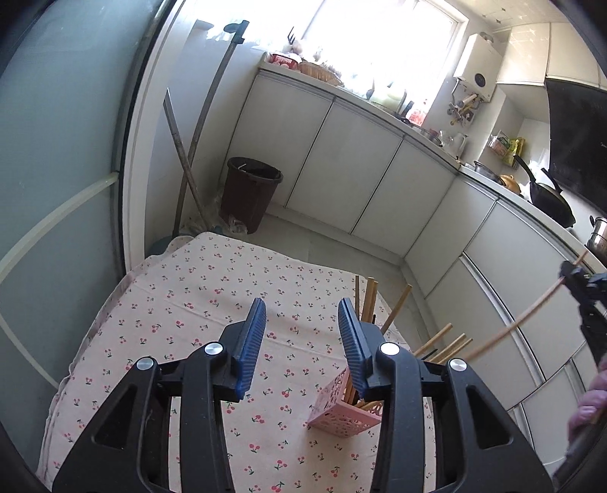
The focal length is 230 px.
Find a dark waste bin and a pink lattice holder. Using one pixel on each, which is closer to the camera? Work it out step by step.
Dark waste bin: at (250, 197), depth ~ 94.0 cm
Pink lattice holder: at (343, 415), depth ~ 23.6 cm
Depths: 23.6 < 94.0
Closer: pink lattice holder
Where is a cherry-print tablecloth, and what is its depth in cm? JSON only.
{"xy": [213, 303], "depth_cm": 38.4}
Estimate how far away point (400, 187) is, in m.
1.165
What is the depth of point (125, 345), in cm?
24.4
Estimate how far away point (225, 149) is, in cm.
105.1
